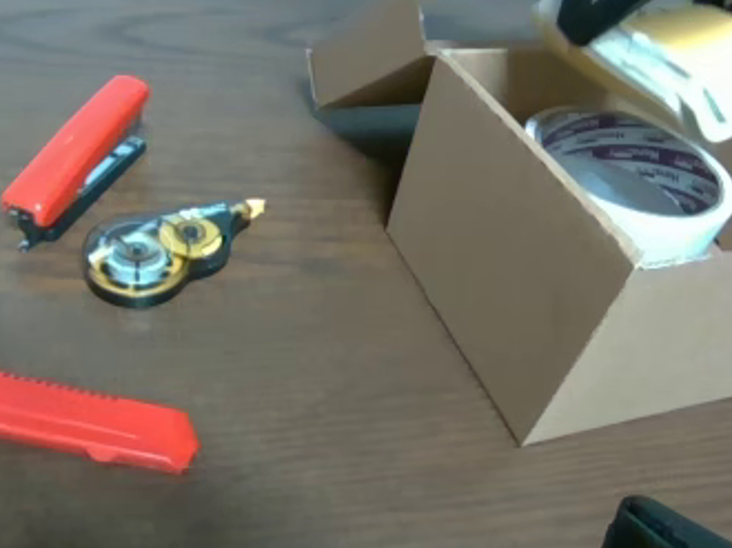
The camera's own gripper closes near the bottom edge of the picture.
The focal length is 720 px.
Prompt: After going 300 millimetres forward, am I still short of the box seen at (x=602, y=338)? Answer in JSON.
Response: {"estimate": false}

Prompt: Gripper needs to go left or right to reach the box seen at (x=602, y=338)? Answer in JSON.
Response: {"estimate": "right"}

